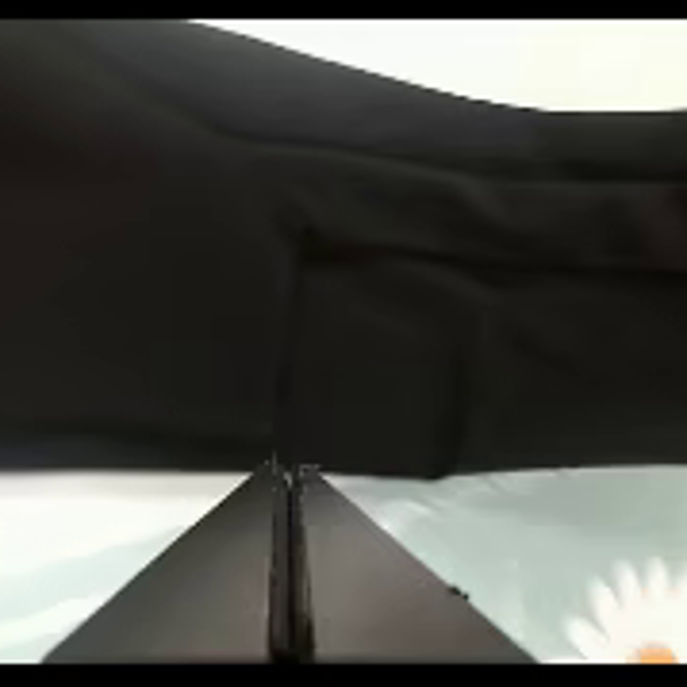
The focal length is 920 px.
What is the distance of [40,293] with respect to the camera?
1.031 feet

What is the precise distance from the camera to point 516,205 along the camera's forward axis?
39.4 cm

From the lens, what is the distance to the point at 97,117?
32.8 cm

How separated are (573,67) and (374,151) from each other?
0.139 metres

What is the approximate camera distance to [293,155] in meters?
0.360

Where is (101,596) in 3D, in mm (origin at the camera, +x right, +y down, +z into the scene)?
(-83, 87, 313)

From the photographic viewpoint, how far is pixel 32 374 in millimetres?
310

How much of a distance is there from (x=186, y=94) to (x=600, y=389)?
0.714 feet

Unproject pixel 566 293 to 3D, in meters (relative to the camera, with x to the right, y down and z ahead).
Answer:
(0.097, -0.022, 0.407)

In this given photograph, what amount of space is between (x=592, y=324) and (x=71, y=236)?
22.6 centimetres

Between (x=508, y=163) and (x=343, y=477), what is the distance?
0.152 meters

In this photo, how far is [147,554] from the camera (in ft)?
1.057

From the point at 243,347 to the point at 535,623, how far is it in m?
0.177

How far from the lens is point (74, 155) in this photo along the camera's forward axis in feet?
1.061

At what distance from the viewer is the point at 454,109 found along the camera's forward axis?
0.400m

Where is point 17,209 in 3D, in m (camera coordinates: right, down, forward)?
(-0.112, -0.046, 0.314)

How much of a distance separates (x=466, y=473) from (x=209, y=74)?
0.631 feet

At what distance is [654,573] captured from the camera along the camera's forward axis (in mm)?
434
